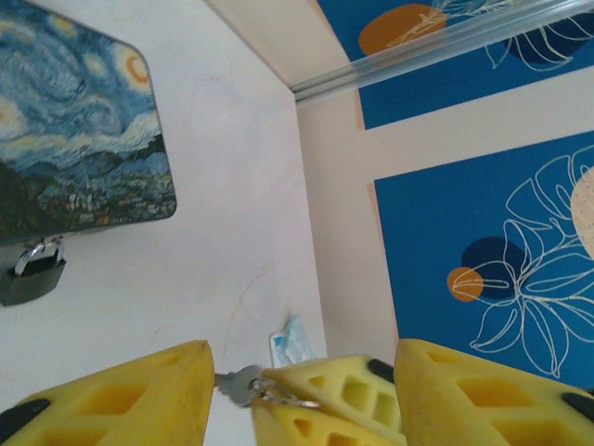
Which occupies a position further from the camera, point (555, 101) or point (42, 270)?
point (555, 101)

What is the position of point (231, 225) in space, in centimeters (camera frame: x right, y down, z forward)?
(-8.6, 0.4, 47.4)

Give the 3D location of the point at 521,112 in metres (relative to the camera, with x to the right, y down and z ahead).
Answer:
(0.411, -0.201, 0.663)

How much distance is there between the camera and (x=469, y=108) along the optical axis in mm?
699

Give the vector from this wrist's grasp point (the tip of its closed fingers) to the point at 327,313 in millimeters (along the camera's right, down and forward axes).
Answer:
(59, 153, 658)

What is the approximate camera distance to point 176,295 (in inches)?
14.30

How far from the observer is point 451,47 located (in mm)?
712

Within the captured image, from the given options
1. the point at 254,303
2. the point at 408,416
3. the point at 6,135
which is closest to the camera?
the point at 408,416

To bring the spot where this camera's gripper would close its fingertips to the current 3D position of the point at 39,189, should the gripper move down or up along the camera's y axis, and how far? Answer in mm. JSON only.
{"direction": "up", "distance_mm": 52}

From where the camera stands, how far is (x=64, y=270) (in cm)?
26.4

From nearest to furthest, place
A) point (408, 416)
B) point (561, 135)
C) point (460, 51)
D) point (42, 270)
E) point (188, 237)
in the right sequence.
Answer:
point (408, 416) → point (42, 270) → point (188, 237) → point (561, 135) → point (460, 51)

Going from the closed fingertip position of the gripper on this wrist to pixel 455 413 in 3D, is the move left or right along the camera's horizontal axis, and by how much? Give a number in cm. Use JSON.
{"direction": "right", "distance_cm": 2.5}

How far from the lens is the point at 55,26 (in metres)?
0.210

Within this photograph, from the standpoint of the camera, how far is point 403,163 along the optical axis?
2.413 ft

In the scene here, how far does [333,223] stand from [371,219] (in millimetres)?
80

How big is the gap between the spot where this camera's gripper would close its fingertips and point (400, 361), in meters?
0.024

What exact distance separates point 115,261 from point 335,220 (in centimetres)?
52.3

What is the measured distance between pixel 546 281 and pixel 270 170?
503 millimetres

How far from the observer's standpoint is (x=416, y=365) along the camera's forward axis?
77 mm

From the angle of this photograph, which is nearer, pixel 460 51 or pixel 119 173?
pixel 119 173

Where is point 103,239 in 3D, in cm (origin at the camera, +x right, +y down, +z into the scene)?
(-16.0, 1.4, 29.8)

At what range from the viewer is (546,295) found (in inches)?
24.04

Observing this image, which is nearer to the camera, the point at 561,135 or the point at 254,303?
the point at 254,303

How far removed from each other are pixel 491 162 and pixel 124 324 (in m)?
0.655

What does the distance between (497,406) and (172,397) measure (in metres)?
0.060

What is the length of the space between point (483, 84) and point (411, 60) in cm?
14.7

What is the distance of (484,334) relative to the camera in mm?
640
